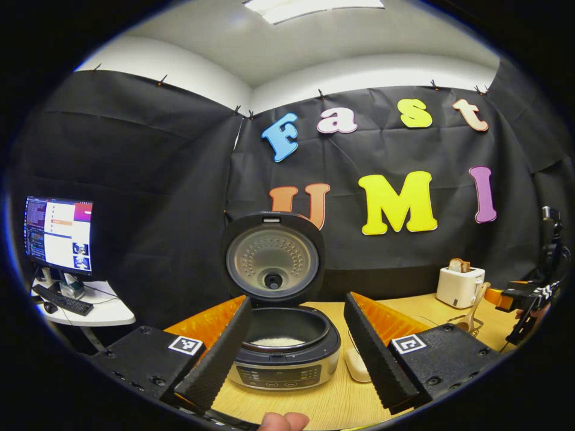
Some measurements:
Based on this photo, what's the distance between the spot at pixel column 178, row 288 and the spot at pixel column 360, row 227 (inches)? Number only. 36.6
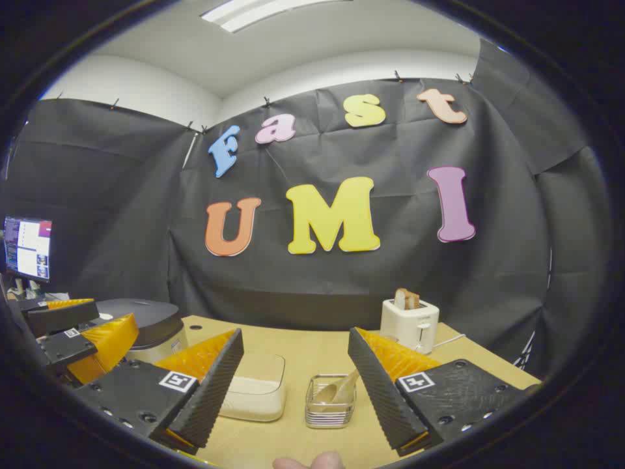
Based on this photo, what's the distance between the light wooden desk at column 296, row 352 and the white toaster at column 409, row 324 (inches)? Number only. 14.4
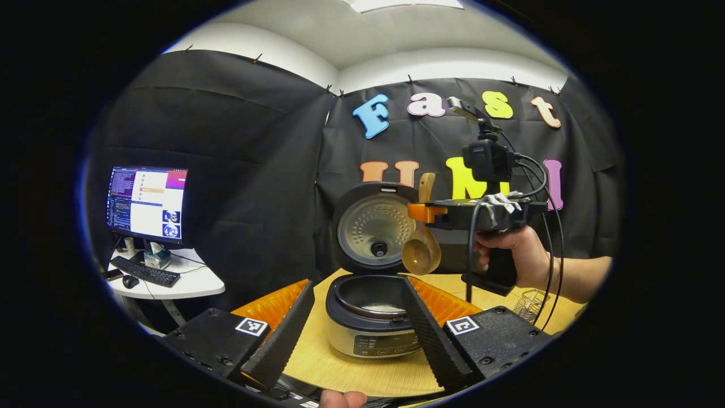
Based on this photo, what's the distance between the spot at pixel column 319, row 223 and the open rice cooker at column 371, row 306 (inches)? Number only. 27.5
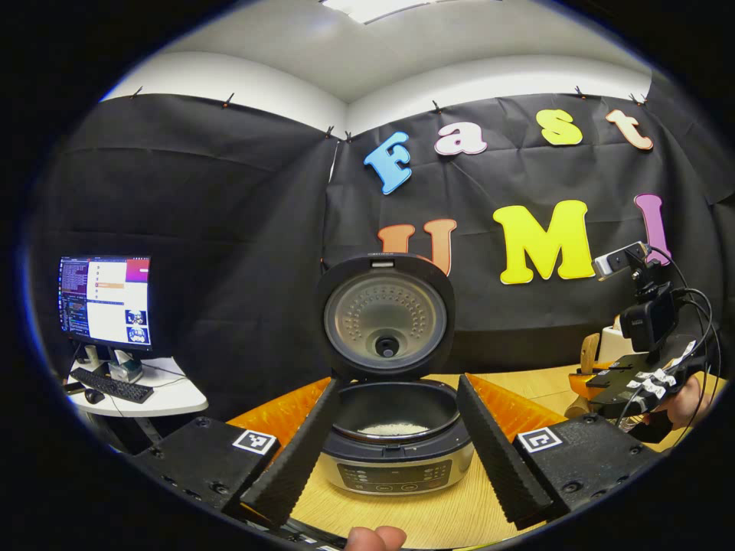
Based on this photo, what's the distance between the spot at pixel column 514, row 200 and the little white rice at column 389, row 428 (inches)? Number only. 31.7
